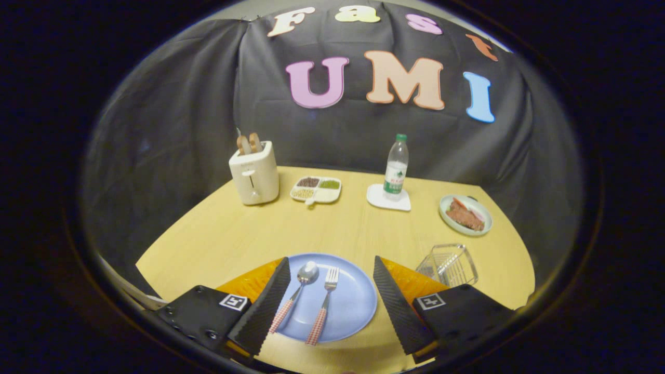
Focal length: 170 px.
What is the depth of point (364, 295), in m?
0.25
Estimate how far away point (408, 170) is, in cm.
71.2
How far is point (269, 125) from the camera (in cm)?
72.6
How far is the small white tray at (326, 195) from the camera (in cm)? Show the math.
Actual size ≈ 16.0 cm
Edges: (293, 187), (340, 191)
Size in the image = sqrt((340 - 293)^2 + (191 - 187)^2) = 47 px
Depth = focal length * actual size / size in the image = 170 * 16.0 / 47 = 57.9 cm
